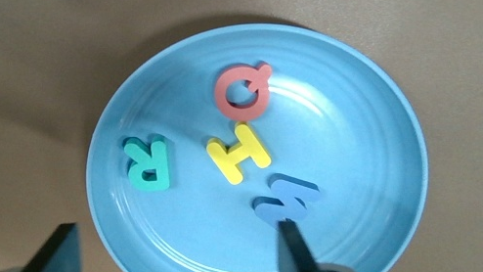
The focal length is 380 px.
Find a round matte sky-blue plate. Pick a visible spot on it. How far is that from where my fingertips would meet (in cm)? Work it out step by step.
Where the fingertips would meet: pixel (178, 230), depth: about 16.4 cm
Round matte sky-blue plate: pixel (182, 267), depth: about 25.3 cm
Ahead = object depth - fingertip depth = 25.3 - 16.4 = 8.9 cm
Right of the fingertips: about -0.4 cm
Down from the fingertips: about 5.8 cm
Total distance = sqrt(ahead^2 + right^2 + down^2) = sqrt(8.9^2 + (-0.4)^2 + 5.8^2) = 10.6 cm
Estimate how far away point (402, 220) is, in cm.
22.1
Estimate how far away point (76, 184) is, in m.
0.249
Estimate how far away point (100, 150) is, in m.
0.218
